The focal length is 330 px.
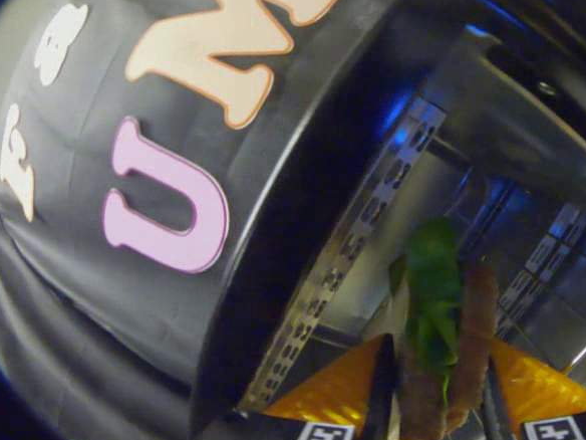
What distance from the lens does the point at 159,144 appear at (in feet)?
1.87

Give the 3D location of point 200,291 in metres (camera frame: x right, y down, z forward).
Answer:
(-0.216, 0.171, 0.690)

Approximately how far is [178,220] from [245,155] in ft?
0.69

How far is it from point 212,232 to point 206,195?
8.2 cm

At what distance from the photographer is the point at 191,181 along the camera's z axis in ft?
1.93

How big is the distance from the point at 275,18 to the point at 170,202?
0.41 m

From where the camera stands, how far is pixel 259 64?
0.48 metres

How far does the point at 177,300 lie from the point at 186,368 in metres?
0.27

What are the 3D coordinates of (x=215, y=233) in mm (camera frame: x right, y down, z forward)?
(-153, 29, 625)

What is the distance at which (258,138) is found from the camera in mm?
535

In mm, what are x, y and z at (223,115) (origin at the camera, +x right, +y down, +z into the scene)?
(-132, -192, 526)

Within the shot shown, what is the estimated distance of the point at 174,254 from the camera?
2.182 feet

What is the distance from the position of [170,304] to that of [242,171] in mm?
413

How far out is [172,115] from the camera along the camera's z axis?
0.54 m

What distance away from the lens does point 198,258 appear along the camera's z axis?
2.155 ft

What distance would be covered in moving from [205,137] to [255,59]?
0.17 meters

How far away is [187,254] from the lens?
0.66 m

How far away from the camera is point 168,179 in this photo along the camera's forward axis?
595 mm
